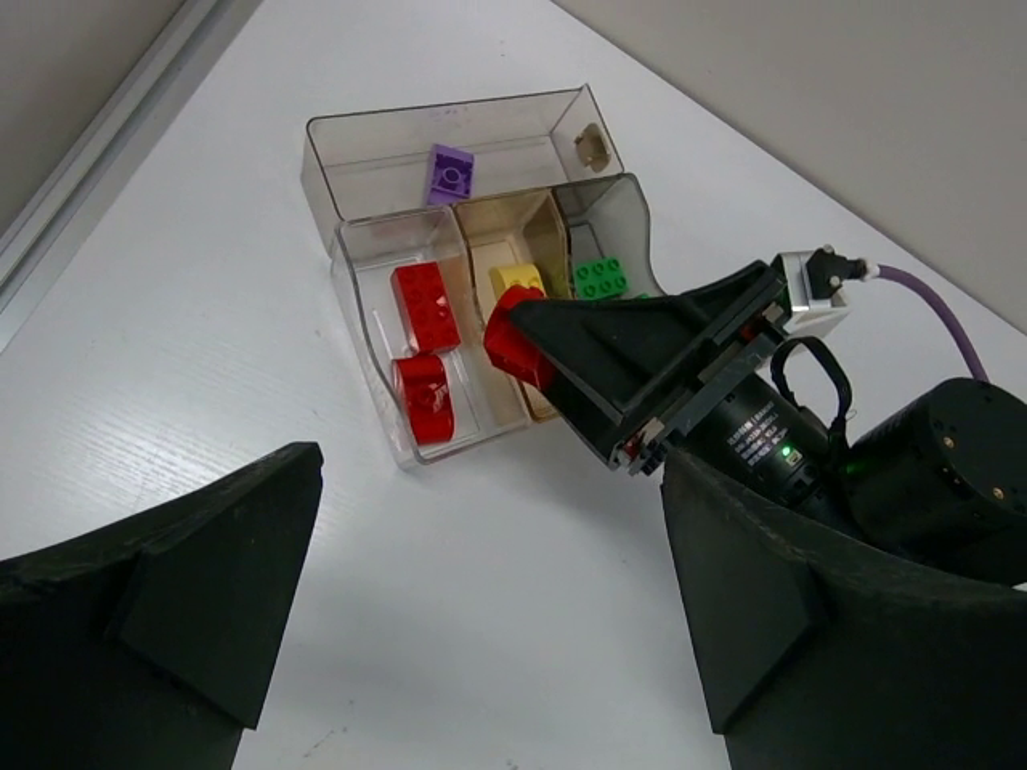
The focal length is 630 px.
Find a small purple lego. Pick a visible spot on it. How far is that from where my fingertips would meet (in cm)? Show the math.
Where the fingertips would meet: pixel (487, 461), depth ≈ 14.9 cm
Small purple lego: pixel (451, 167), depth ≈ 47.5 cm
Ahead = object depth - fingertip depth = 47.5 - 14.9 = 32.6 cm
Right of the fingertips ≈ -4.1 cm
Down from the fingertips ≈ -18.5 cm
Total distance = √(ahead² + right² + down²) = √(32.6² + (-4.1)² + (-18.5)²) = 37.7 cm
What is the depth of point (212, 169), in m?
0.428
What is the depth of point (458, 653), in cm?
41.8
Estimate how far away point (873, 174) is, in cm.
64.4
